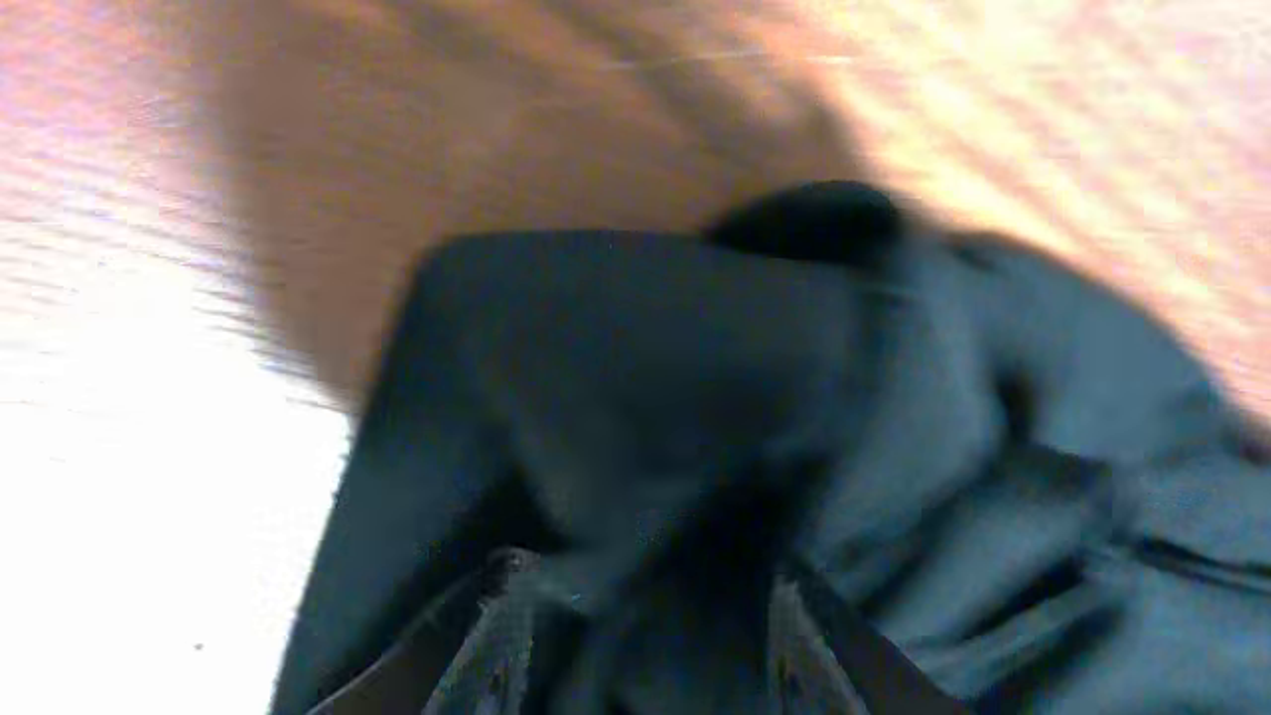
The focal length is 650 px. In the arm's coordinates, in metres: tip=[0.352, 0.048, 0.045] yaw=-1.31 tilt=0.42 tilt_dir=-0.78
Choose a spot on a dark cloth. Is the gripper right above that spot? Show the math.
Dark cloth: at (894, 414)
Where the gripper would land: (553, 459)
Offset right in the picture ≈ 0.091 m
Offset up in the picture ≈ 0.000 m
Picture right, in the arm's axes = (cos(yaw), sin(yaw)) = (cos(-1.31), sin(-1.31)) = (0.258, -0.966)
Picture up, in the arm's axes = (-sin(yaw), cos(yaw)) = (0.966, 0.258)
Move = offset right × picture right + offset up × picture up = 0.091 × (0.258, -0.966) + 0.000 × (0.966, 0.258) = (0.023, -0.088) m
Target = tip + move = (0.352, 0.048) + (0.023, -0.088) = (0.375, -0.040) m
Length of the move = √(0.023² + (-0.088)²) = 0.091 m
Lined up (within 0.02 m)? 0.091 ≥ 0.02, so no
